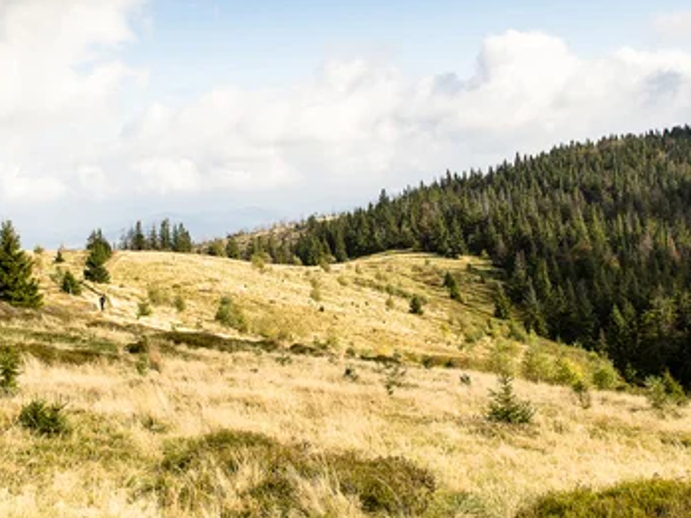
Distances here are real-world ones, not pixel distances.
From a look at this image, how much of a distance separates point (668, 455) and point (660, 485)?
807 cm

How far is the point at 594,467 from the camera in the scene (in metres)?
11.5

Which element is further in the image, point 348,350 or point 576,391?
point 348,350

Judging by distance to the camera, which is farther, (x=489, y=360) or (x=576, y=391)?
(x=489, y=360)

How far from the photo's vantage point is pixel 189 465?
29.1 ft

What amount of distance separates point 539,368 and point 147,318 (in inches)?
1401

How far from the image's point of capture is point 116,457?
913 centimetres

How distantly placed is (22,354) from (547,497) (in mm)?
18720

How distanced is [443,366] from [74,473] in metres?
43.0

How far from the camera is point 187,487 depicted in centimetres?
779

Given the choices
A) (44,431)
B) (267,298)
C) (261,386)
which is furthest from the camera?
(267,298)

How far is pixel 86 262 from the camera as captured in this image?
6990 centimetres

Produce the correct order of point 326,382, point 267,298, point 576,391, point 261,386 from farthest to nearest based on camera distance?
point 267,298, point 576,391, point 326,382, point 261,386

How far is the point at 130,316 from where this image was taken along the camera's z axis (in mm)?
50412

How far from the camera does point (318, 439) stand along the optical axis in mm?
11441

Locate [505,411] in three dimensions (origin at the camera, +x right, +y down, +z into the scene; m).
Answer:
(4.37, 4.26, 17.02)

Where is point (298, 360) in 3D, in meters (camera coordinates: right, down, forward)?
(-2.59, 5.52, 32.35)

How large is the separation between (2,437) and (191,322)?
157ft

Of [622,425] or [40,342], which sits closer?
[622,425]

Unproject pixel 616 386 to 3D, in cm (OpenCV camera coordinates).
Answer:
(2225, 1061, 5162)

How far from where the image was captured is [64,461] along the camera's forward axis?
8.48m

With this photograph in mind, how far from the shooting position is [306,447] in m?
10.3

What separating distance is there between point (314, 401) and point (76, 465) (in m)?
8.85
